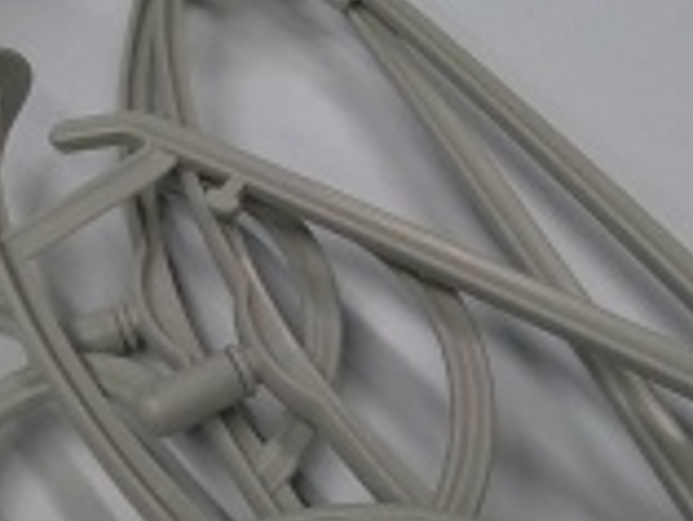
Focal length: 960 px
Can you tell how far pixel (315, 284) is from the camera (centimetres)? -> 26.3 centimetres.
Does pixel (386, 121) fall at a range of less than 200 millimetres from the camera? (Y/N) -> N.
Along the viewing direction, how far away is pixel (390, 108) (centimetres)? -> 32.9 centimetres.
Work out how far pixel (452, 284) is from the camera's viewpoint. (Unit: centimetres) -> 26.3 centimetres.
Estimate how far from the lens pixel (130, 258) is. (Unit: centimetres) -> 27.8 centimetres.
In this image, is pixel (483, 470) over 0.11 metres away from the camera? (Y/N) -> Y.
